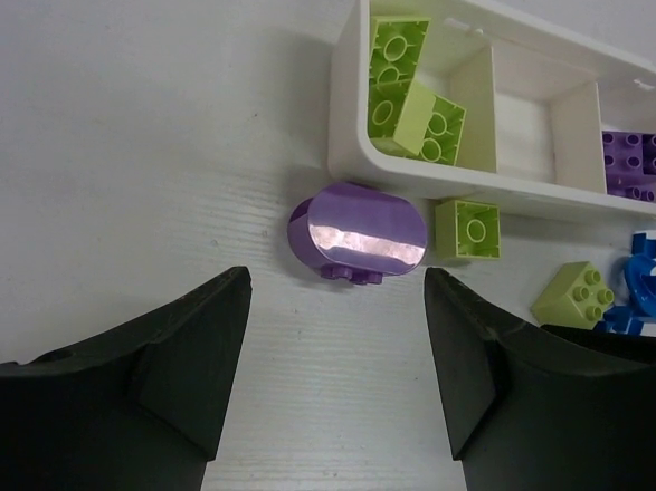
If this photo were flipped top-to-bottom, which side of the lime-green sloped brick located at x=396, y=36 would the hollow lime-green brick located at x=577, y=298 be on: right or left? Return JSON. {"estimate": "right"}
Would pushing the hollow lime-green brick located at x=577, y=298 away from the lime-green sloped brick located at x=396, y=36 send it rightward in this image? Return JSON. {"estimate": "yes"}
